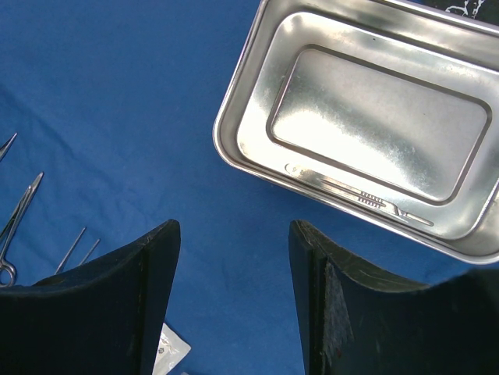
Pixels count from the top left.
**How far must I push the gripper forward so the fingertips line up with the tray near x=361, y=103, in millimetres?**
around 145 millimetres

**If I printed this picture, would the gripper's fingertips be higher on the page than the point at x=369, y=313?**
yes

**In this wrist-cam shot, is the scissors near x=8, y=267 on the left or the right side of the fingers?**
left

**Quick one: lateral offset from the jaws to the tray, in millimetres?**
108 millimetres right

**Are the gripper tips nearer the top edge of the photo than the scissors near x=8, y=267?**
yes

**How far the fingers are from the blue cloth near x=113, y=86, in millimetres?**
around 240 millimetres

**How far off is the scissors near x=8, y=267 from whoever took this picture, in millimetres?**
around 340 millimetres

